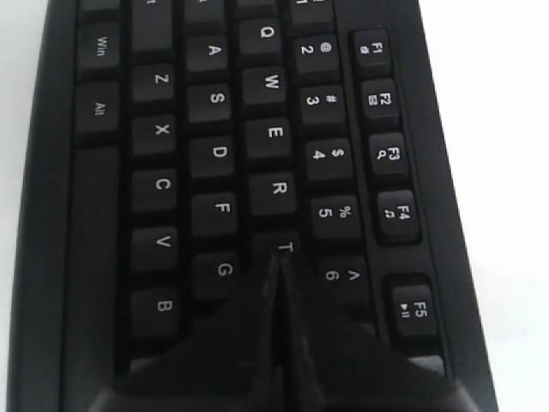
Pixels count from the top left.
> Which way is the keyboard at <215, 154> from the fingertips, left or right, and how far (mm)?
20 millimeters left.
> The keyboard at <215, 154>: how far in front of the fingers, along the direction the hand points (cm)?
Around 3.3 centimeters.
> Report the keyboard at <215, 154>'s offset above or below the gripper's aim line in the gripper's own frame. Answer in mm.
36 millimeters up.
